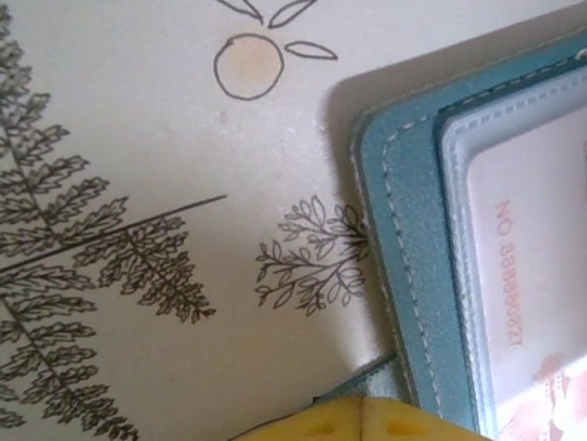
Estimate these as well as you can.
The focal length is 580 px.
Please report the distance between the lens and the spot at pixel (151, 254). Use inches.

2.9 in

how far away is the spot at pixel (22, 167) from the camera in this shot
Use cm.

6.4 cm

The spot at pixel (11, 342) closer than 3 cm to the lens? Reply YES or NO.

NO

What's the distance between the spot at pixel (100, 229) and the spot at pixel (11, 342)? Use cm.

1.6 cm

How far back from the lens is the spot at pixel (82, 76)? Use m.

0.063 m

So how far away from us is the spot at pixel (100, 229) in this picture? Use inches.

2.7 in

